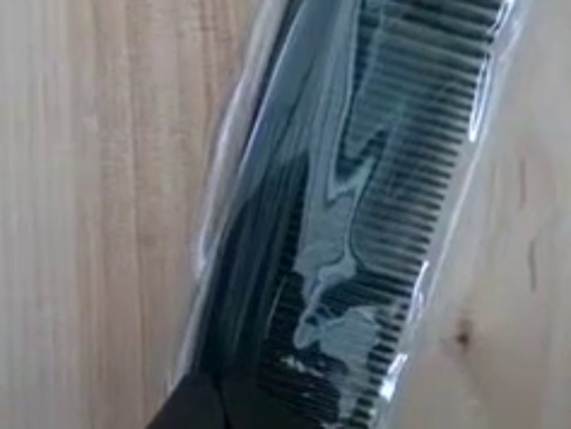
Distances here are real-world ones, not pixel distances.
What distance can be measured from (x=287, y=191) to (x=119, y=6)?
0.04 m

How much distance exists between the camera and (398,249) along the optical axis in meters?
0.11

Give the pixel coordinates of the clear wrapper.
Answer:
[278,372]

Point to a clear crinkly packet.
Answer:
(369, 165)

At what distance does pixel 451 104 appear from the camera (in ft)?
0.36

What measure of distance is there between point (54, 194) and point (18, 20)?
0.084 feet

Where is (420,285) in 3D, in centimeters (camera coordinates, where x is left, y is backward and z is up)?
(-1.8, -10.9, -1.0)

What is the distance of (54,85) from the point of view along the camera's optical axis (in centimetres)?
11.0

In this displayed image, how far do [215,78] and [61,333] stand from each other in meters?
0.04

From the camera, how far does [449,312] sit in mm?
111

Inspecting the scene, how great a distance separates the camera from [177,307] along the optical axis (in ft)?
0.36

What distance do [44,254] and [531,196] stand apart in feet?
0.22

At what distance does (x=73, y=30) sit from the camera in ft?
0.36

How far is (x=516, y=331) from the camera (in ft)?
0.37

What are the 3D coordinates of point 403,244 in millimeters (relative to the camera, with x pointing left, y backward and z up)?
(-15, -109, -4)

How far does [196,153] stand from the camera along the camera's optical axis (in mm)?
110
